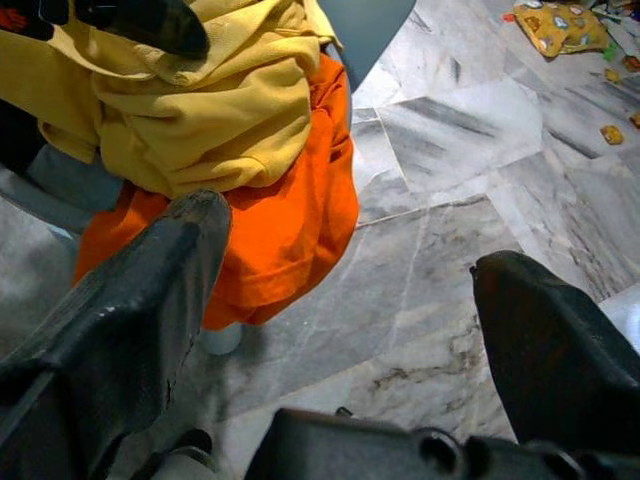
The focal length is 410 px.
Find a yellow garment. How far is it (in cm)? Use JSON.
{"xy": [178, 125], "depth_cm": 23.2}
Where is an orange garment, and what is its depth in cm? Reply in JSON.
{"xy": [292, 225], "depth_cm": 27.4}
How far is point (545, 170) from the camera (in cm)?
122.3
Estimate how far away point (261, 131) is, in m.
0.257
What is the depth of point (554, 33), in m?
1.406
